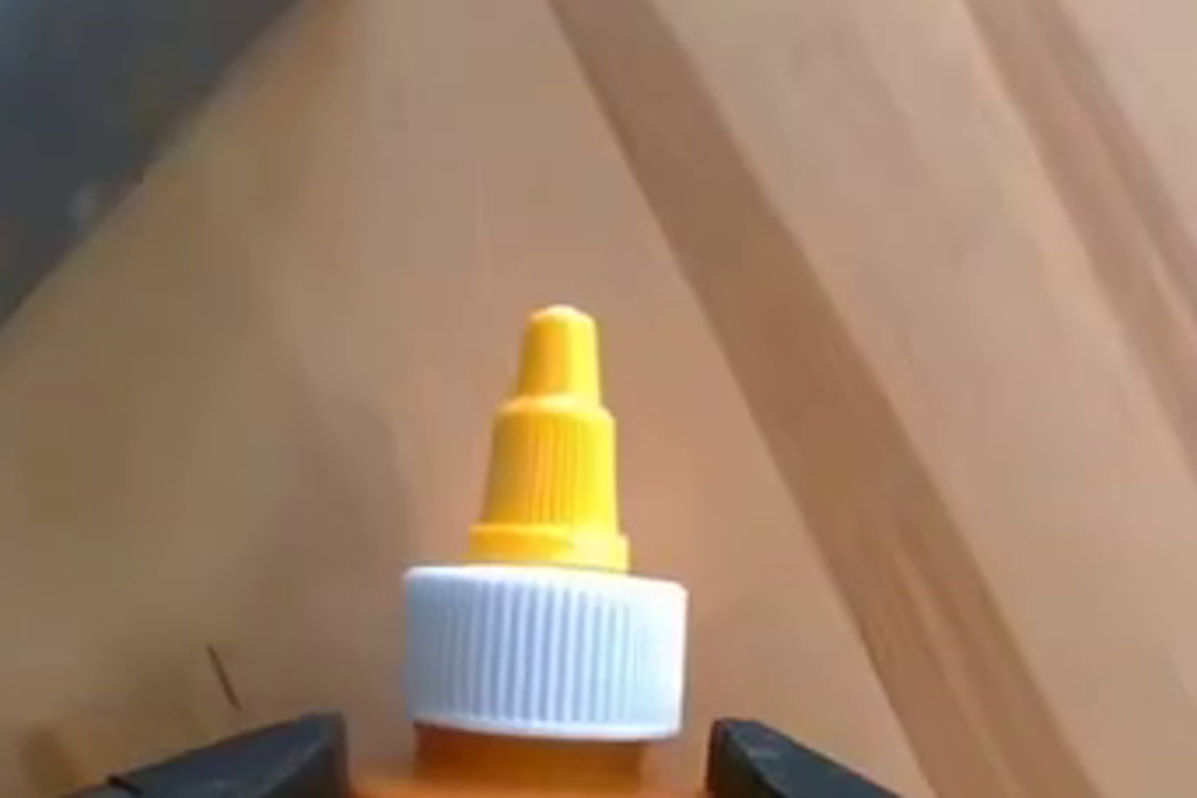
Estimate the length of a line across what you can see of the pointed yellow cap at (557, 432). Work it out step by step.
Real size ~ 2.3 cm
Edge pixels: (547, 563), (567, 309)
Apparent size = sqrt((567 - 547)**2 + (563 - 309)**2) = 255 px
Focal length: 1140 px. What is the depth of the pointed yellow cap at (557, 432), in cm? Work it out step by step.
Distance from the camera = focal length * real size / apparent size = 1140 * 2.3 / 255 = 10.3 cm
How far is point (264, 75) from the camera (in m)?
0.12
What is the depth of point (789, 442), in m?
0.12
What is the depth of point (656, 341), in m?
0.12
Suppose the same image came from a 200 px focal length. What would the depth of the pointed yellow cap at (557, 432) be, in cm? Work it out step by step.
Distance from the camera = focal length * real size / apparent size = 200 * 2.3 / 255 = 1.8 cm
